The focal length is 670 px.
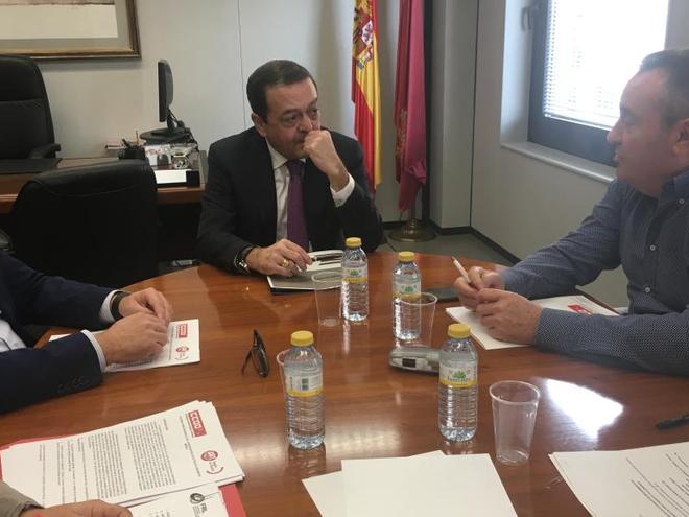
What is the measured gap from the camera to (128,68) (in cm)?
428

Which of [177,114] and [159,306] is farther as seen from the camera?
[177,114]

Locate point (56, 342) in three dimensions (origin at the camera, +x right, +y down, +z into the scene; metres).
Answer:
(-0.55, 0.16, 1.26)

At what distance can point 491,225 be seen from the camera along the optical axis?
439cm

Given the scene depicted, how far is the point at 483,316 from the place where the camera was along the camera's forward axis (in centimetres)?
146

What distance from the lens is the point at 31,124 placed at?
3.95 m

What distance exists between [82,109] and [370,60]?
1.88 meters

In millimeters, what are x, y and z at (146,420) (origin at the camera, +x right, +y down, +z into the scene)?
(-336, 275, 1136)

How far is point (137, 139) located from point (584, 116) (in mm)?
2743

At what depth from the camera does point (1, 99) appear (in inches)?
154

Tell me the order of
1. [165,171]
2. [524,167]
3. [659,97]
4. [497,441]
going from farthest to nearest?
[524,167]
[165,171]
[659,97]
[497,441]

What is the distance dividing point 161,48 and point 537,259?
3.31 meters

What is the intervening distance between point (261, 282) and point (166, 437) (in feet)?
2.53

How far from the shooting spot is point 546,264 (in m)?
1.71

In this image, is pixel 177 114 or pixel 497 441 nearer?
pixel 497 441

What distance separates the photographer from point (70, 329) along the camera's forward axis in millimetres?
1566

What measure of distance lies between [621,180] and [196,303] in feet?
3.50

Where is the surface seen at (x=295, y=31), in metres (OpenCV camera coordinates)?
(-0.32, -1.49, 4.42)

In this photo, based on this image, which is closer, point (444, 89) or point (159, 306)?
point (159, 306)

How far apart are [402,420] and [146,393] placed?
47 centimetres

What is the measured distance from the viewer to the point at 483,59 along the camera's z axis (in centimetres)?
424

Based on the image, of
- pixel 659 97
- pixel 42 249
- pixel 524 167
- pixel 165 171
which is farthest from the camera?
pixel 524 167

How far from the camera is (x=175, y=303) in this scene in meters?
1.67
